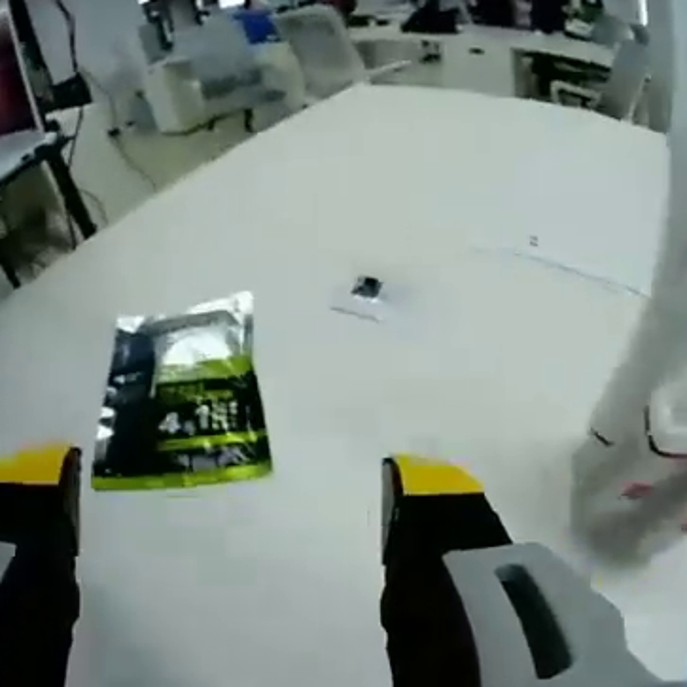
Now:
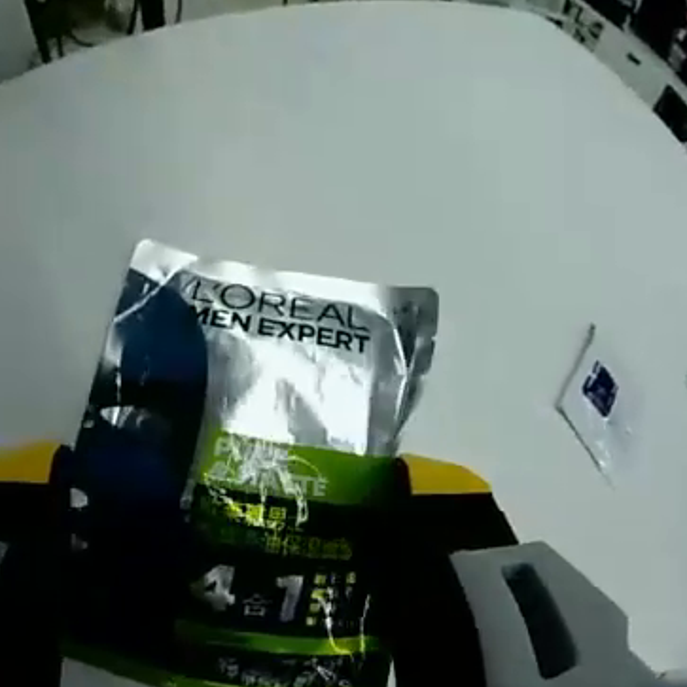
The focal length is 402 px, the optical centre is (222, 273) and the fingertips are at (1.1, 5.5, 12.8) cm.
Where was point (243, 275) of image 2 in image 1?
[163, 316]
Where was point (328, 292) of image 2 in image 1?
[201, 310]
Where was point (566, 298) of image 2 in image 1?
[347, 250]
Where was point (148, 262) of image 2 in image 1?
[125, 325]
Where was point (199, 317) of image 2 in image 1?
[149, 335]
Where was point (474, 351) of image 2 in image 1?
[284, 303]
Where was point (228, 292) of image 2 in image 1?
[158, 324]
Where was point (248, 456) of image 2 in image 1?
[175, 370]
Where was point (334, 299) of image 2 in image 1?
[202, 312]
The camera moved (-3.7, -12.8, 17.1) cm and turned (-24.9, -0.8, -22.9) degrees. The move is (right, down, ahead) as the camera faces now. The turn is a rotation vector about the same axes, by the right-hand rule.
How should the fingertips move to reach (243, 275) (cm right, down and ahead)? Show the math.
Same point in image 1: (163, 316)
Lens distortion: small
Corrected for the turn = (163, 316) rotated by (24.9, 0.8, 22.9) degrees = (189, 113)
Disparity in y = 113 - 275 = -162 px
Pixels from centre = 113 - 273 = -160 px
Depth = (focal length · move down - pixels from centre · move ahead) / disparity = (402 · (-12.8) - (-160) · 17.1) / (-162) = (-5145.6 - (-2736)) / (-162) = -2409.6 / (-162) = 14.9 cm
Right of the camera = (x - centre x) · depth / focal length = (243 - 222) · 14.9 / 402 = 0.8 cm
Down from the camera = (y - centre y) · depth / focal length = (275 - 273) · 14.9 / 402 = 0.1 cm
From the fingertips = (right, down, depth) - fingertips = (0.8, 0.1, 14.9) - (1.1, 5.5, 12.8) = (-0.3, -5.4, 2.1) cm
If I closed now, would that point be between the fingertips? no
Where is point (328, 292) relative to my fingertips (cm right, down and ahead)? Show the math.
Same point in image 1: (201, 310)
Lens distortion: small
Corrected for the turn = (201, 310) rotated by (24.9, 0.8, 22.9) degrees = (228, 124)
Disparity in y = 124 - 292 = -168 px
Pixels from centre = 124 - 273 = -149 px
Depth = (focal length · move down - pixels from centre · move ahead) / disparity = (402 · (-12.8) - (-149) · 17.1) / (-168) = (-5145.6 - (-2547.9)) / (-168) = -2597.7 / (-168) = 15.5 cm
Right of the camera = (x - centre x) · depth / focal length = (328 - 222) · 15.5 / 402 = 4.1 cm
Down from the camera = (y - centre y) · depth / focal length = (292 - 273) · 15.5 / 402 = 0.7 cm
From the fingertips = (right, down, depth) - fingertips = (4.1, 0.7, 15.5) - (1.1, 5.5, 12.8) = (3.0, -4.8, 2.7) cm
If I closed now, would that point be between the fingertips? no
